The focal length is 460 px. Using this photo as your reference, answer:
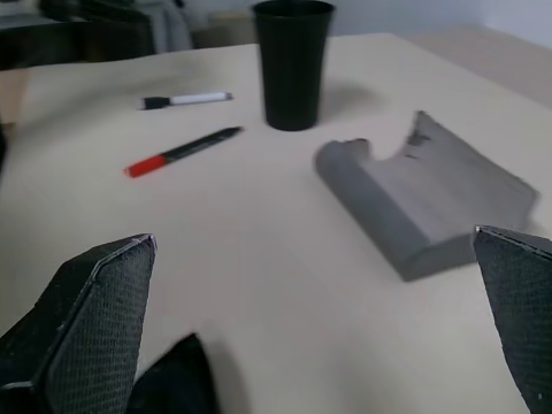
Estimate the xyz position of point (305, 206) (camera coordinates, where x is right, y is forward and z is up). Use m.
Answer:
(0.023, 0.364, 0.000)

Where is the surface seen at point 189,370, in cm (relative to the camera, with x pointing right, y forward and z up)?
(-4.3, 21.9, -8.1)

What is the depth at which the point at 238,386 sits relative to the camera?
22.7 cm

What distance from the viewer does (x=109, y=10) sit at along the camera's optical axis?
0.446 metres

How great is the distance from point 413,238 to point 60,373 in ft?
0.850

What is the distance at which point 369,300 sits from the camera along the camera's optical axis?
0.277 m

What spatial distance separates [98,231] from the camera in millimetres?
340

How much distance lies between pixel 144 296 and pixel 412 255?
0.730 feet

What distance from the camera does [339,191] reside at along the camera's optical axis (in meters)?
0.352

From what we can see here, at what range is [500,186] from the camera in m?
0.339

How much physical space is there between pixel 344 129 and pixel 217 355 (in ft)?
0.998

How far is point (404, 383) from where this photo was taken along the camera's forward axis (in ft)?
0.744

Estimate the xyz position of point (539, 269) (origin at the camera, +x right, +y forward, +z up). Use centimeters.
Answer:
(4.5, 7.7, -1.1)

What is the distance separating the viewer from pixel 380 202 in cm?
31.9

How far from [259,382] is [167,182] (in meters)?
0.221

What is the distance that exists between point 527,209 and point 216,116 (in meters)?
0.325

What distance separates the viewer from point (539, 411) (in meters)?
0.075

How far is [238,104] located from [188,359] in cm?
37.2
